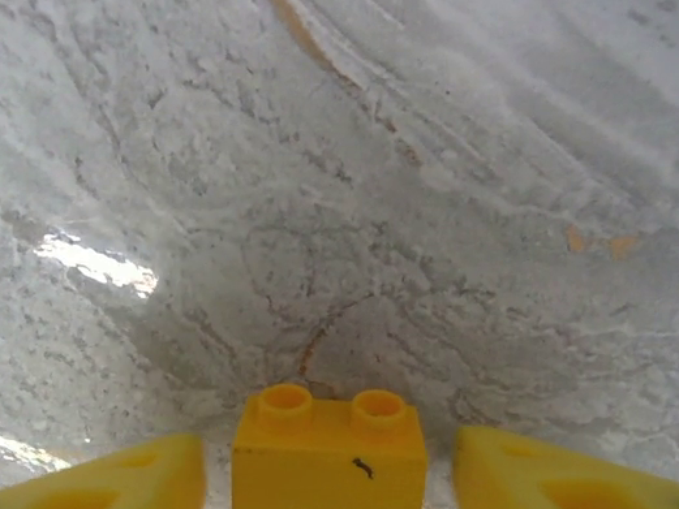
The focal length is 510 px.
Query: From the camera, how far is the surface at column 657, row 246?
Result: Roughly 86 millimetres.
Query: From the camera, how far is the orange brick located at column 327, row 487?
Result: Roughly 82 millimetres.
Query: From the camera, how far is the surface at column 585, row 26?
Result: Roughly 77 millimetres.
